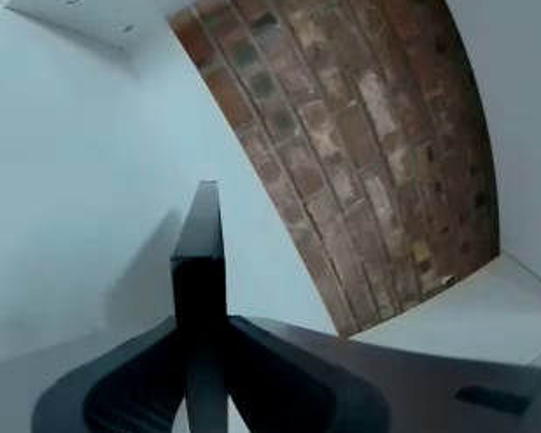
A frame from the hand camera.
Prompt: Tell me the distance from the camera to the surface at column 410, row 141.
Response: The camera is 19.0 inches from the surface at column 410, row 141.

Prompt: depth of the surface at column 342, row 262
Response: Looks like 22.6 inches.

Prompt: How far is the surface at column 4, row 263 from me, looking through this camera?
Response: 2.6 inches from the camera.

